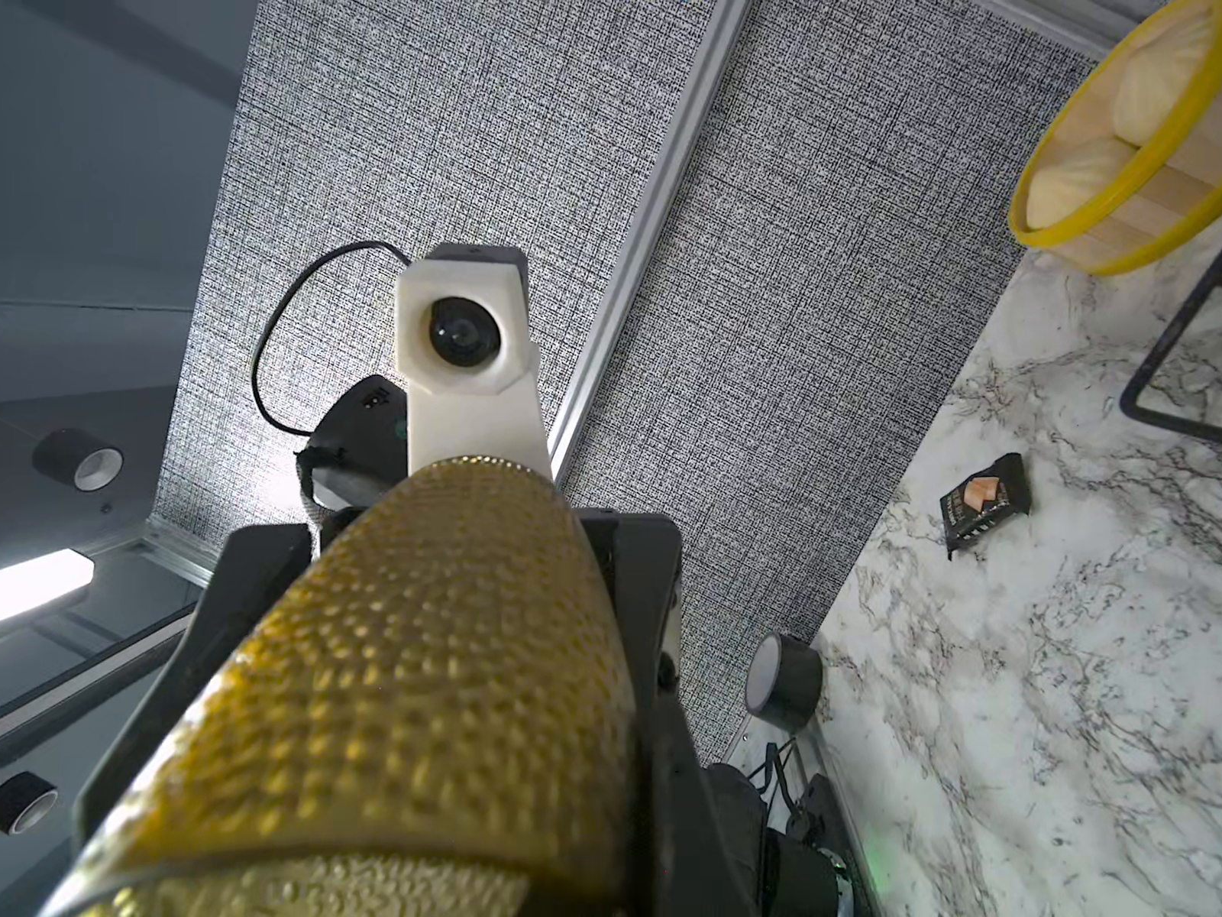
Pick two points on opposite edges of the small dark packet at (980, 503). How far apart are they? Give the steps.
True size ≈ 7.7 cm
Endpoints: (943, 526), (1026, 477)
Apparent size = √((1026 − 943)² + (526 − 477)²) = 96 px
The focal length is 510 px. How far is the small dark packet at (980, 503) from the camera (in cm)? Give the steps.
Depth = focal length × true size / apparent size = 510 × 7.7 / 96 = 40.9 cm
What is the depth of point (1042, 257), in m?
0.521
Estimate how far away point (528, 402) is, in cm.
13.6
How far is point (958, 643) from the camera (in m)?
0.417
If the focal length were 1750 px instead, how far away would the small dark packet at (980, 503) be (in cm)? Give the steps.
Depth = focal length × true size / apparent size = 1750 × 7.7 / 96 = 140.4 cm
